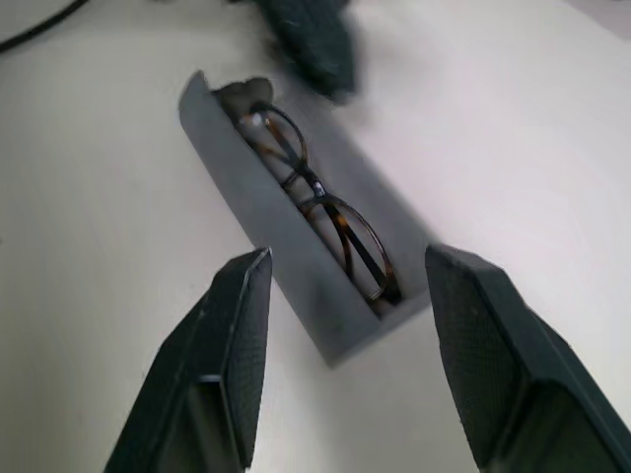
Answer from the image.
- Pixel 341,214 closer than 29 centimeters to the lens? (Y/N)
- Y
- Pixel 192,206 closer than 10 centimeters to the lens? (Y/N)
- N
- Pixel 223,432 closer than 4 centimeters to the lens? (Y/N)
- N
